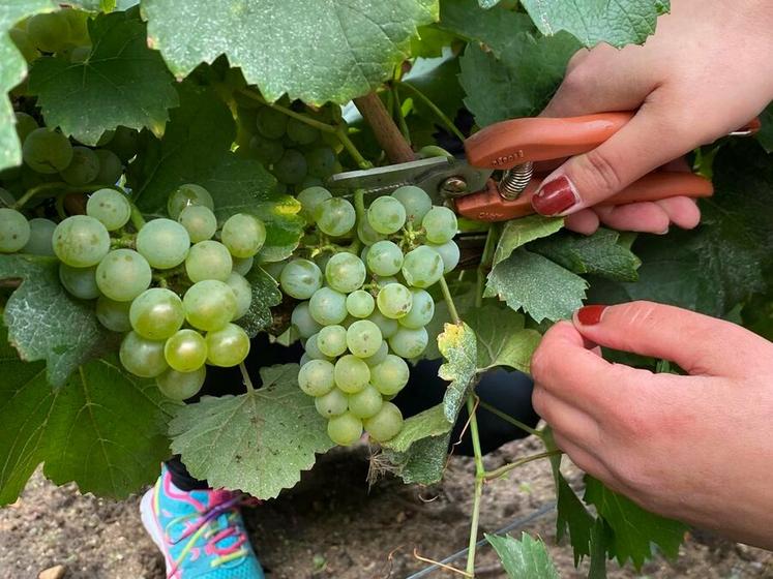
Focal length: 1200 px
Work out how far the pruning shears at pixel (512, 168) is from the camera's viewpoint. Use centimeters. About 57.2 cm from the camera.
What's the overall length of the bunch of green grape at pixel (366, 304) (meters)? Roughly 0.117 m at its longest.
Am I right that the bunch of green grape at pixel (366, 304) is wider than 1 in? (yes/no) Yes.
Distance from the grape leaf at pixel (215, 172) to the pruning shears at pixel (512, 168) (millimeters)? About 140 mm apart.
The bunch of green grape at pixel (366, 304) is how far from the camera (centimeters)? Roughly 53.5 cm from the viewpoint.
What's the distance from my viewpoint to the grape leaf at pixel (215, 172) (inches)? Somewhere near 21.5 in.
